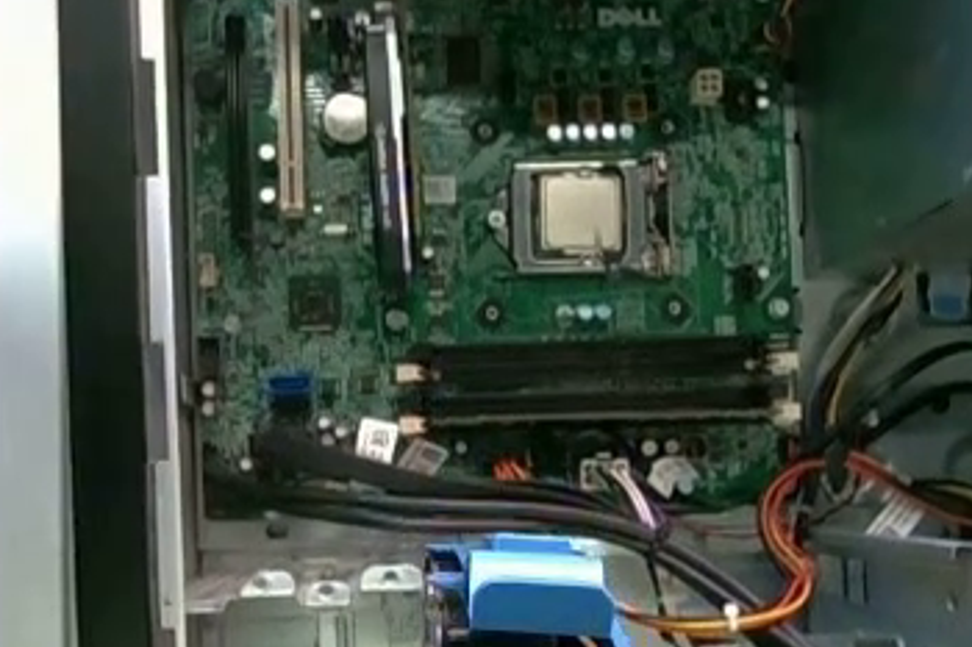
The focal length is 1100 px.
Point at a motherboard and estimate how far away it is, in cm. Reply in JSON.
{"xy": [492, 229], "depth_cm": 44.4}
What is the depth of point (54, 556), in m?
0.454
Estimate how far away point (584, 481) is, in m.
0.423
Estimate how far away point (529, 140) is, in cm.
44.6
